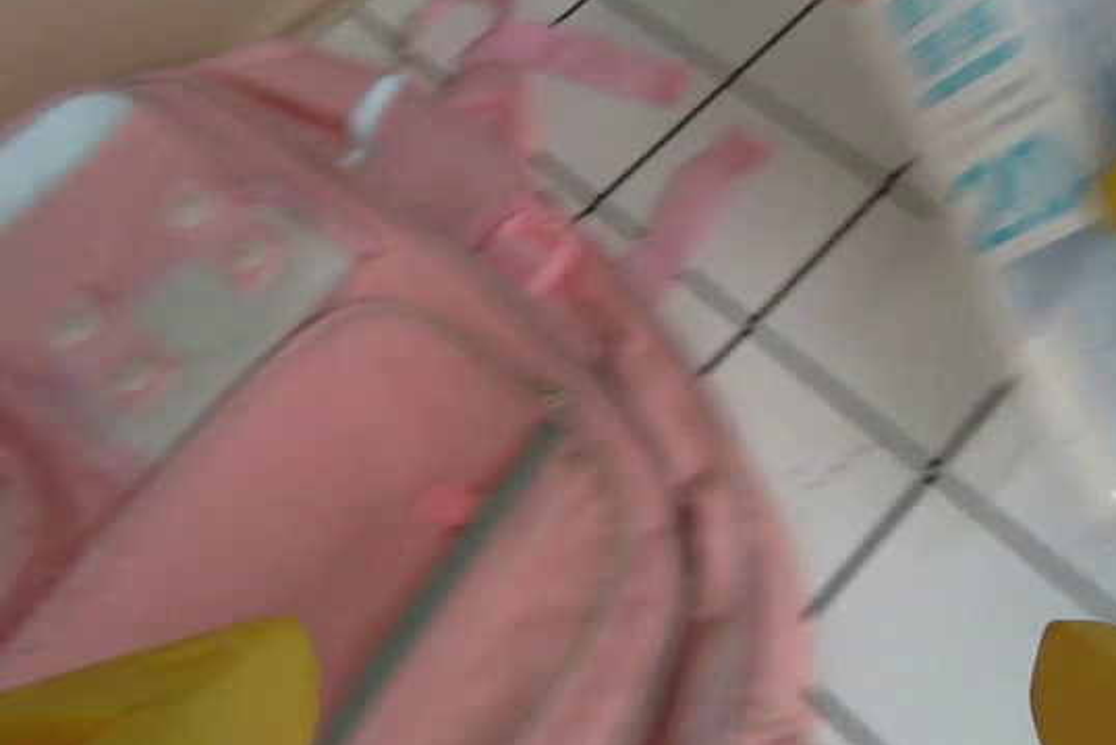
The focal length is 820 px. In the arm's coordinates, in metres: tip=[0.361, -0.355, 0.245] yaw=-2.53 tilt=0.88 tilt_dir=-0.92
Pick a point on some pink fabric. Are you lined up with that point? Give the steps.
Pink fabric: pixel (596, 698)
Spot straight below the gripper: (697, 699)
Offset right in the image: about -0.031 m
Offset up in the image: about 0.000 m
Image right, in the arm's axes = (cos(yaw), sin(yaw)) = (cos(-2.53), sin(-2.53)) = (-0.819, -0.574)
Image up, in the arm's axes = (-sin(yaw), cos(yaw)) = (0.574, -0.819)
Move = offset right * image right + offset up * image up = -0.031 * (-0.819, -0.574) + 0.000 * (0.574, -0.819) = (0.025, 0.018) m
Target = tip + move = (0.361, -0.355) + (0.025, 0.018) = (0.386, -0.337) m
Length of the move = sqrt(0.025^2 + 0.018^2) = 0.031 m
Lined up (within 0.02 m)? 0.031 >= 0.02, so no
